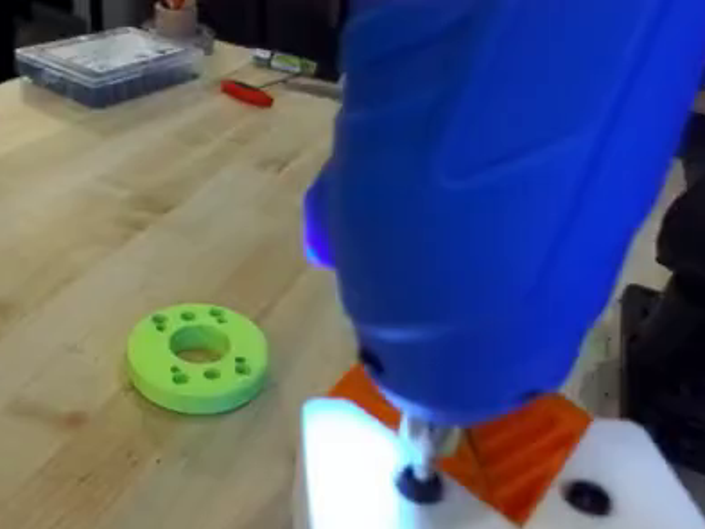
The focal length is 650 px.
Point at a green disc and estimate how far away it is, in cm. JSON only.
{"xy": [196, 345], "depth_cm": 42.7}
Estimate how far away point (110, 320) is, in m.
0.45
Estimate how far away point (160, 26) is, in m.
0.91
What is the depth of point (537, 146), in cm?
7.6
